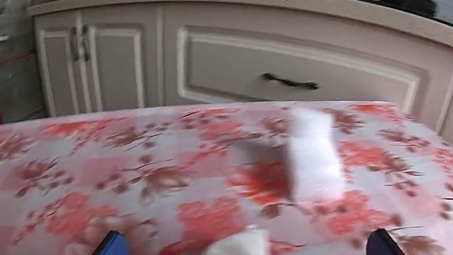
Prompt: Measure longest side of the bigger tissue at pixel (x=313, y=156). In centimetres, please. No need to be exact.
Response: approx. 10 centimetres

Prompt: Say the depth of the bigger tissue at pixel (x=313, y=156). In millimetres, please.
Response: approx. 294 millimetres

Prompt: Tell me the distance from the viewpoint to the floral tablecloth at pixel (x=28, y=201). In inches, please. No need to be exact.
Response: approx. 9 inches

